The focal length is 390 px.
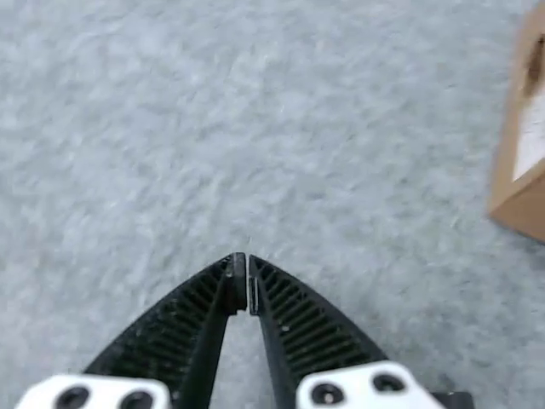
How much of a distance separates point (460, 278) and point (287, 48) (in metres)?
0.154

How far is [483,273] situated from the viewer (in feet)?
0.558

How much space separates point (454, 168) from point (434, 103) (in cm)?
4.1

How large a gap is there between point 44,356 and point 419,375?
0.472 feet

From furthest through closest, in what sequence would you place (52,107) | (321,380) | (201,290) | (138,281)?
(52,107) > (138,281) > (201,290) > (321,380)

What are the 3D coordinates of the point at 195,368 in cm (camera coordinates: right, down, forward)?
(-1.5, 3.7, 8.4)

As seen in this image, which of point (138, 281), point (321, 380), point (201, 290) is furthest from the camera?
point (138, 281)

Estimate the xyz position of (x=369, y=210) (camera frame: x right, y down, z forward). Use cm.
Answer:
(5.0, 0.5, 18.2)

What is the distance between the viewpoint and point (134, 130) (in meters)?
0.198

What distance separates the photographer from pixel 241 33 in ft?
0.758

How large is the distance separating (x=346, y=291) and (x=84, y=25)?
0.691 feet

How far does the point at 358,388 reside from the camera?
2.85 inches

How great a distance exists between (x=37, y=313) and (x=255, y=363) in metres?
0.089

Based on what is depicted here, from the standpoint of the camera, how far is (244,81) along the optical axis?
0.705 feet

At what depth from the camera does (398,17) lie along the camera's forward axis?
24.3cm

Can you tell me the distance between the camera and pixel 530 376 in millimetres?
152

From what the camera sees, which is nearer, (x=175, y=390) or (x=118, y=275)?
(x=175, y=390)

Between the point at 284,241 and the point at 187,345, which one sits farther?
the point at 284,241

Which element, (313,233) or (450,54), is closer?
(313,233)

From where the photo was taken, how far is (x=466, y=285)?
0.167 metres

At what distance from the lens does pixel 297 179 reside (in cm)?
18.8

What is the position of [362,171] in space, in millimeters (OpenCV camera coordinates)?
(49, -14, 191)

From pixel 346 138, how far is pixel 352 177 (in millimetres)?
23
